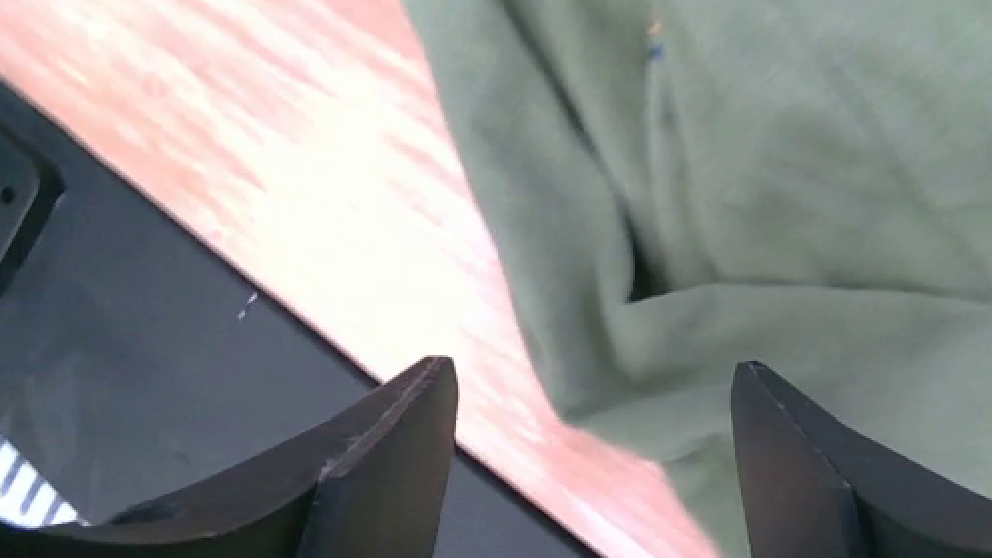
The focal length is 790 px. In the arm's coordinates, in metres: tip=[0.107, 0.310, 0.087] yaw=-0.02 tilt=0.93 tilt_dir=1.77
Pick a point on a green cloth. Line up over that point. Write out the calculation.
Green cloth: at (844, 189)
Going straight down, the gripper lands at: (663, 363)
Offset right in the picture ≈ 0.048 m
Offset up in the picture ≈ 0.047 m
Picture right, in the arm's axes = (cos(yaw), sin(yaw)) = (cos(-0.02), sin(-0.02)) = (1.000, -0.020)
Picture up, in the arm's axes = (-sin(yaw), cos(yaw)) = (0.020, 1.000)
Move = offset right * picture right + offset up * picture up = 0.048 * (1.000, -0.020) + 0.047 * (0.020, 1.000) = (0.049, 0.046) m
Target = tip + move = (0.107, 0.310) + (0.049, 0.046) = (0.156, 0.356) m
Distance to move = sqrt(0.049^2 + 0.046^2) = 0.067 m
Already lined up (within 0.02 m)? 0.067 >= 0.02, so no
